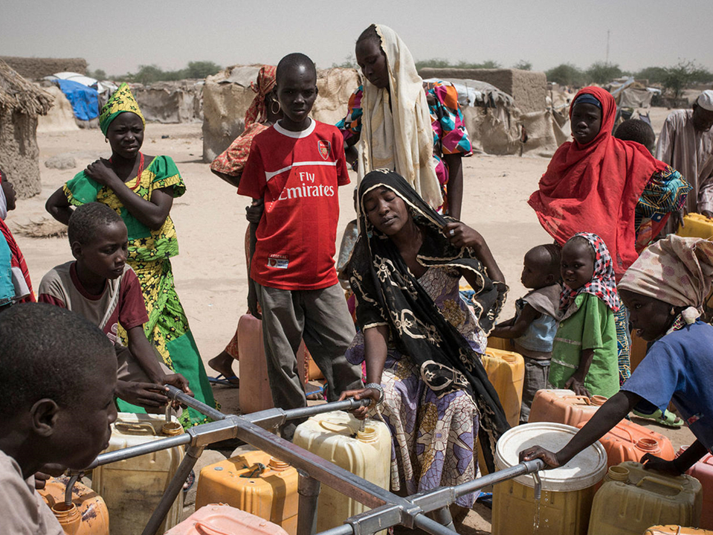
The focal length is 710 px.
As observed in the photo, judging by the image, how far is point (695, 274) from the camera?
2481 millimetres

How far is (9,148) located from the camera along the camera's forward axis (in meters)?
11.5

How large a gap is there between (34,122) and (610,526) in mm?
12205

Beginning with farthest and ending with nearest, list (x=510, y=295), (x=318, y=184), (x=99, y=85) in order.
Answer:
(x=99, y=85), (x=510, y=295), (x=318, y=184)

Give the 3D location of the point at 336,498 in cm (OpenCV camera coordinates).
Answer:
(-7, 85, 263)

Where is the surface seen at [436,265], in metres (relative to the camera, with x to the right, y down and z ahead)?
(0.36, -0.01, 3.19)

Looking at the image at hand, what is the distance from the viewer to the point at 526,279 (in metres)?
4.32

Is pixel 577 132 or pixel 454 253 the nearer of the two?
pixel 454 253

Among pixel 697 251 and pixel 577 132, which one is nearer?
pixel 697 251

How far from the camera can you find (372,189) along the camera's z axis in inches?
122

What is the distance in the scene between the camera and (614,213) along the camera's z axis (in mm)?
4576

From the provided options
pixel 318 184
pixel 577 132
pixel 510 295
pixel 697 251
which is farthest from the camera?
pixel 510 295

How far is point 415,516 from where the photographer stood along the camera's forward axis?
1770 mm

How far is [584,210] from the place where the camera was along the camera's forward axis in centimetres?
454

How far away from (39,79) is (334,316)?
109ft

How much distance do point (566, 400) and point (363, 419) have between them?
1.02m

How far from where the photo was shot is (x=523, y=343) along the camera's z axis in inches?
170

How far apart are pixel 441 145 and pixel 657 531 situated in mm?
2850

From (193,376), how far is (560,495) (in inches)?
87.4

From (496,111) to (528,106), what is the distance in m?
1.43

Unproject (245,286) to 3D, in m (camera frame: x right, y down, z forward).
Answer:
(-1.15, 0.20, 7.41)

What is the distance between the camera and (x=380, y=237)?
320cm

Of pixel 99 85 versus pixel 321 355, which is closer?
pixel 321 355
